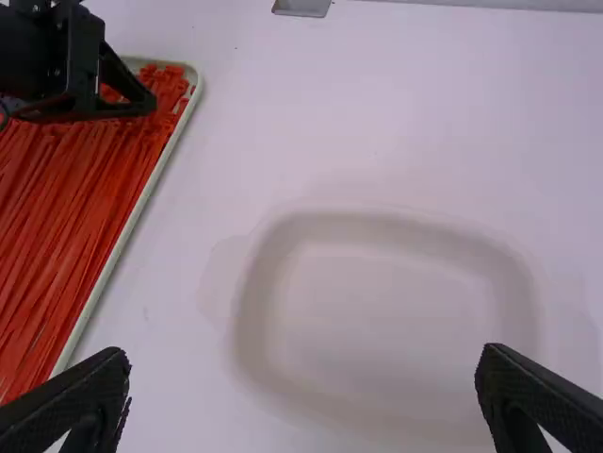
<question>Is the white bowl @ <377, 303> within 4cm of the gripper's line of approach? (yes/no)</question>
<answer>no</answer>
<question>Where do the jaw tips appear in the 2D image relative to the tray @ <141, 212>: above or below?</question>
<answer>The jaw tips appear below the tray @ <141, 212> in the 2D image.</answer>
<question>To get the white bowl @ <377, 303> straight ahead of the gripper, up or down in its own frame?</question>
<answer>It's down in the gripper's frame.</answer>
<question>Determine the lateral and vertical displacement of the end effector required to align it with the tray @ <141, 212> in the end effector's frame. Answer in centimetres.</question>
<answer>Move the gripper 14.5cm to the left and 5.6cm down.</answer>
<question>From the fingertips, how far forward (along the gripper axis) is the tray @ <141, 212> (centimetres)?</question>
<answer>About 23.2cm along the axis.</answer>
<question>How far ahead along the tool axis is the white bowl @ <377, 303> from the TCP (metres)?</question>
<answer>0.145m more.</answer>
